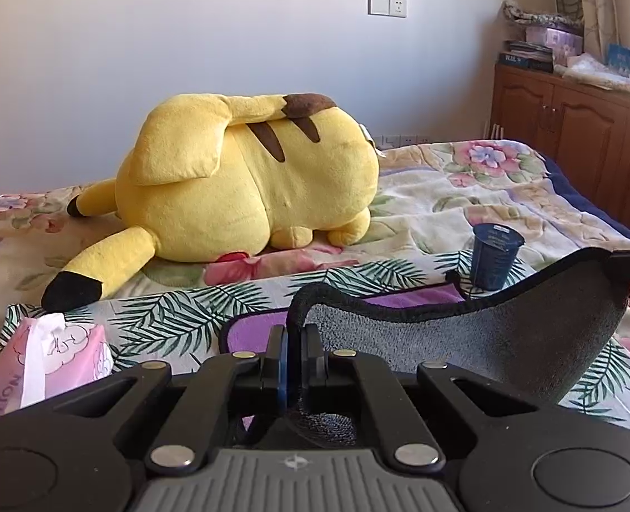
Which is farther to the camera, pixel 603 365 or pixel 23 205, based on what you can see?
pixel 23 205

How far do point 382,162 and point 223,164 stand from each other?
1.503ft

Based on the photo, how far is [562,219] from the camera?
717mm

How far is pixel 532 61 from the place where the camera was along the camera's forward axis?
1457mm

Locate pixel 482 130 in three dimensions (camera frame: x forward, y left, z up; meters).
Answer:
(1.807, -0.806, 0.590)

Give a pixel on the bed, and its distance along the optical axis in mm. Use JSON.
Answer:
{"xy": [544, 208], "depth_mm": 758}

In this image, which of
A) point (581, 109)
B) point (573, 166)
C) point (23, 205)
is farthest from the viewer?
point (573, 166)

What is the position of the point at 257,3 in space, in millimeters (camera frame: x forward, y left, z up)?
(1278, 198, 904)

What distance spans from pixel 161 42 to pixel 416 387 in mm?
1506

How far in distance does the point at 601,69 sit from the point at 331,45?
108.8 cm

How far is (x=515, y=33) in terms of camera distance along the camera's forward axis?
1.544m

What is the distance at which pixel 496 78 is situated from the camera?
1.674 metres

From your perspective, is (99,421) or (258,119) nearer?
(99,421)

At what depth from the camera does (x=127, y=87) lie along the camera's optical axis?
1294 mm

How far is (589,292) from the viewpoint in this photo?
0.239 m

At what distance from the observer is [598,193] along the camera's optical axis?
1253mm

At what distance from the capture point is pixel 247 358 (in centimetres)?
10.2

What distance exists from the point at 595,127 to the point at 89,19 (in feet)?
6.098
